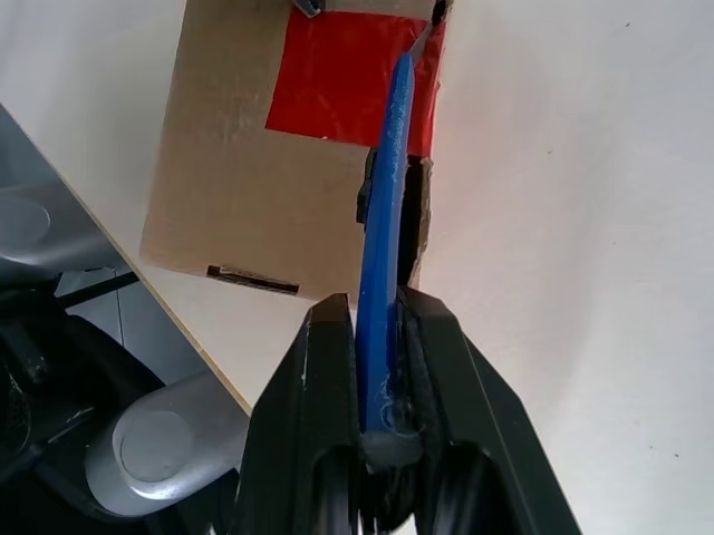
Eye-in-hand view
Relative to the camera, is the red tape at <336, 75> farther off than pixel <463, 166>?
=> Nope.
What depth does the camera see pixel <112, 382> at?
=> 42 centimeters.
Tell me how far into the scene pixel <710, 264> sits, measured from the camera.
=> 18 centimeters.
